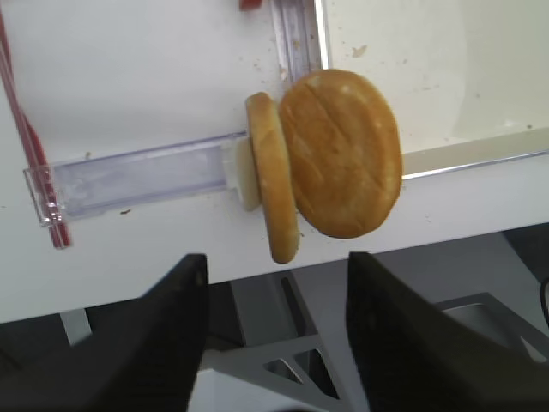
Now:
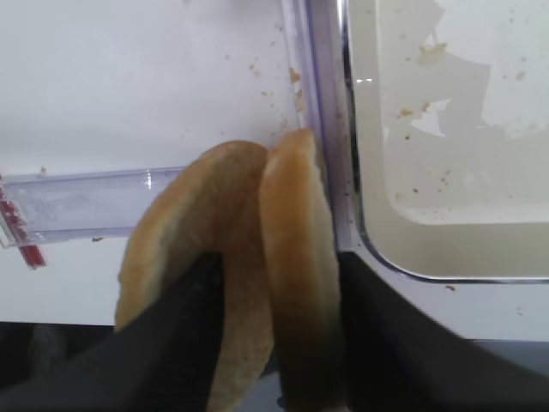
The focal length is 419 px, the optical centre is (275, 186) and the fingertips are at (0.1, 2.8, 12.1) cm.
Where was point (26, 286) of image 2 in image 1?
[54, 268]
